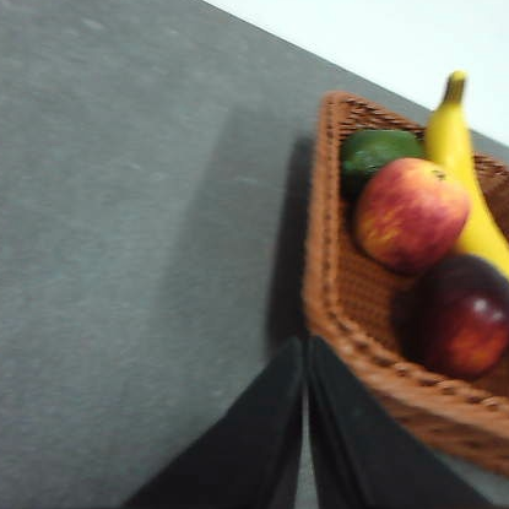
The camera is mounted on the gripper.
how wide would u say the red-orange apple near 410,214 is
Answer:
6.7cm
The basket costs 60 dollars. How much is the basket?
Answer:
The basket costs 60 dollars.
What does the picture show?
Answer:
A brown woven basket on a grey surface holds a banana, a red and yellow fruit, a dark red fruit and a dark green item, with dark gripper fingers in the foreground.
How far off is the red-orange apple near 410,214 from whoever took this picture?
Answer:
33.7cm
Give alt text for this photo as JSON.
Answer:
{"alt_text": "A brown woven basket of fruit on a grey surface, with dark gripper fingers at the bottom edge"}
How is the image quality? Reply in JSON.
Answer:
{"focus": "soft and slightly blurry", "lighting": "dim on the grey surface, with a bright white area at the top right"}
